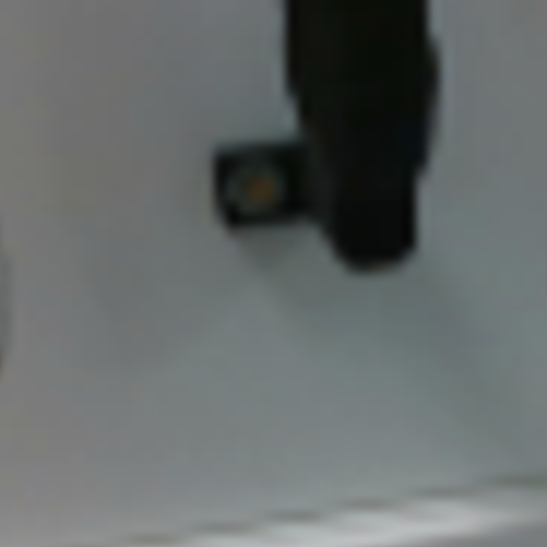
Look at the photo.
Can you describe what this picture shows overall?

This is a blurry view of a plain greyish surface with a long black object reaching down from the top edge. A small dark piece with an orange spot sits right beside it. A brighter strip runs along the bottom of the picture.

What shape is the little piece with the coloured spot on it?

It looks roughly square.

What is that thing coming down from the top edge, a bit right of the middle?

It's a long black object with a rounded lower end, though the picture is too blurry to say exactly what it is.

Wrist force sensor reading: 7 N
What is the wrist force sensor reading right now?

The wrist force sensor reads 7 N.

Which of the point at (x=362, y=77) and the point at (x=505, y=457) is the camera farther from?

the point at (x=505, y=457)

